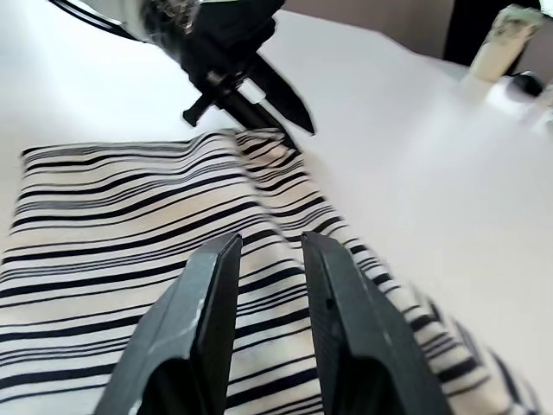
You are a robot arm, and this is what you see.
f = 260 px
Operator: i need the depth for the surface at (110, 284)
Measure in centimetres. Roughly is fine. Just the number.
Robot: 13
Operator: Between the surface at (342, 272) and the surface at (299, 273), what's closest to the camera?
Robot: surface at (342, 272)
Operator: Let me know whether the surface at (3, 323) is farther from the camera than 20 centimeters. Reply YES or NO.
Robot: NO.
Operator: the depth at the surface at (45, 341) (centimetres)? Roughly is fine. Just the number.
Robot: 11
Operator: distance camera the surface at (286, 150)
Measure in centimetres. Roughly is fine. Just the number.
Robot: 23
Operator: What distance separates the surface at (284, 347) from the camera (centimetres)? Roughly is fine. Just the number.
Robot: 12
